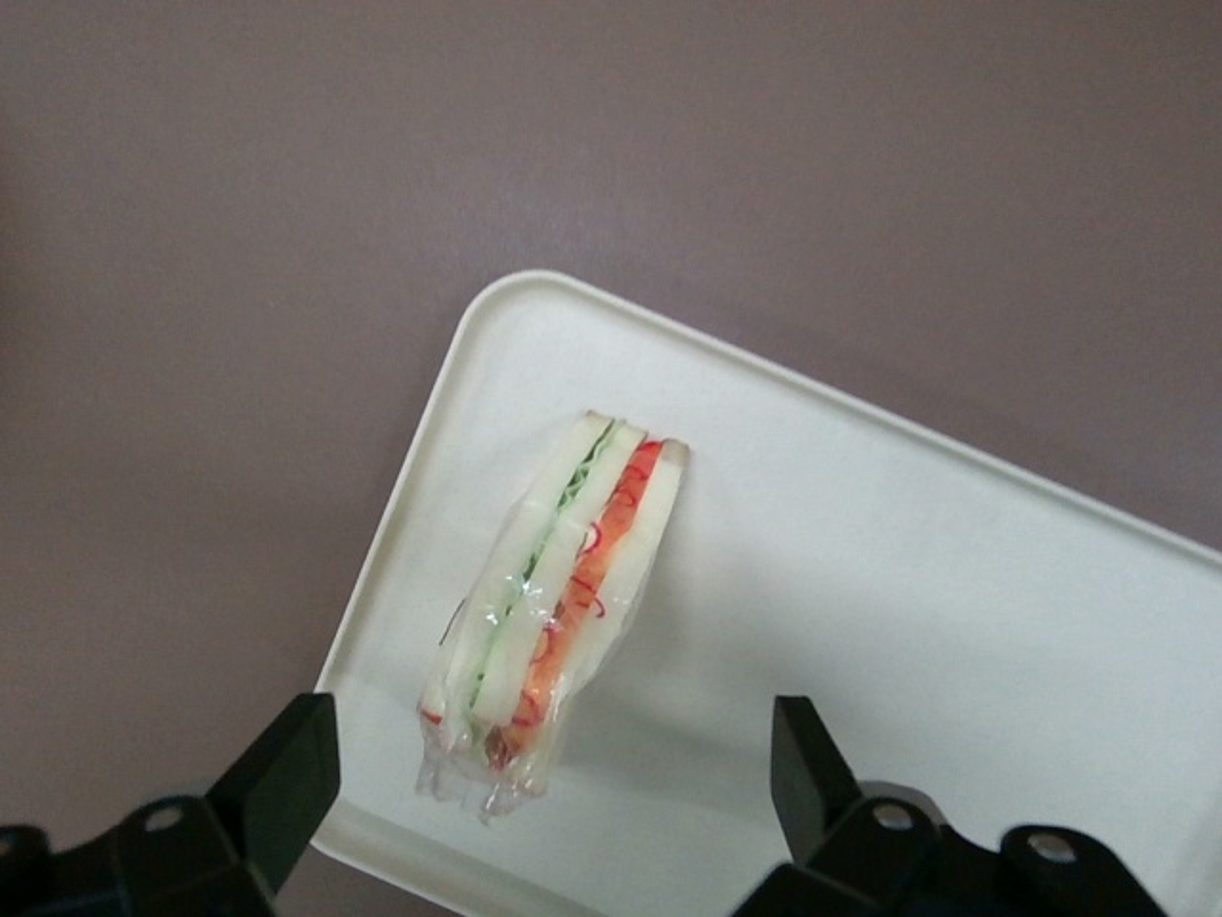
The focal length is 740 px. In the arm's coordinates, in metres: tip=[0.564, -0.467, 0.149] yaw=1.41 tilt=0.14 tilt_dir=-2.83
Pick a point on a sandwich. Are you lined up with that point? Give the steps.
Sandwich: at (556, 597)
Where the gripper would land: (598, 602)
Gap right in the image ~ -0.015 m
Gap up in the image ~ 0.003 m
Image right, in the arm's axes = (cos(yaw), sin(yaw)) = (cos(1.41), sin(1.41)) = (0.160, 0.987)
Image up, in the arm's axes = (-sin(yaw), cos(yaw)) = (-0.987, 0.160)
Move = gap right * image right + gap up * image up = -0.015 * (0.160, 0.987) + 0.003 * (-0.987, 0.160) = (-0.005, -0.014) m
New position = tip + move = (0.564, -0.467) + (-0.005, -0.014) = (0.559, -0.481) m
Distance to move = sqrt((-0.005)**2 + (-0.014)**2) = 0.015 m
Lined up (within 0.02 m)? 0.015 < 0.02, so yes
